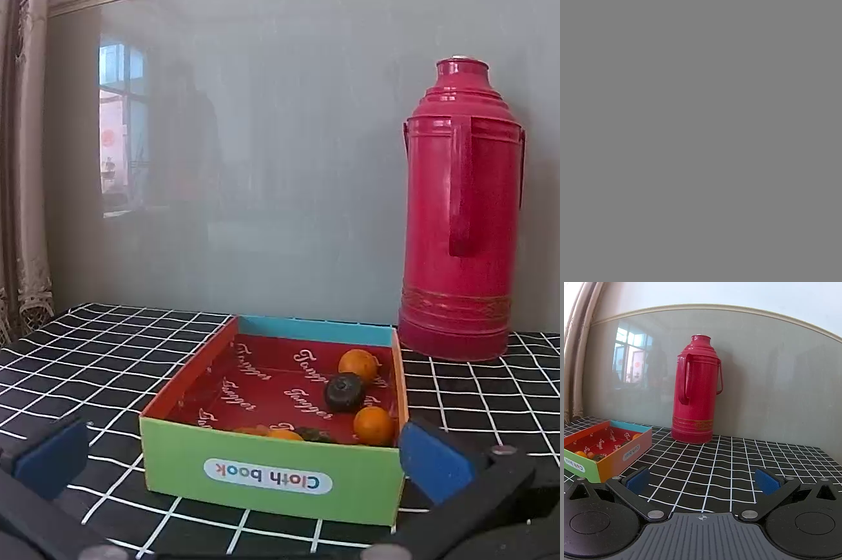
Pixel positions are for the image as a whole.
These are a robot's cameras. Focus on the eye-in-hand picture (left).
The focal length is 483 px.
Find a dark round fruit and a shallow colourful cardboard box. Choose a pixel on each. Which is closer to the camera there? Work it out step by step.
Dark round fruit: pixel (345, 392), depth ≈ 41.7 cm
Shallow colourful cardboard box: pixel (258, 480), depth ≈ 28.1 cm
Comparison: 28.1 < 41.7
Closer: shallow colourful cardboard box
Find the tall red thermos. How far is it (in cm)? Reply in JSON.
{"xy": [462, 218], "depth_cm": 47.9}
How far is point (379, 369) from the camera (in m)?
0.47
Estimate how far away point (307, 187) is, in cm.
69.4
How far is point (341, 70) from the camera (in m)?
0.64
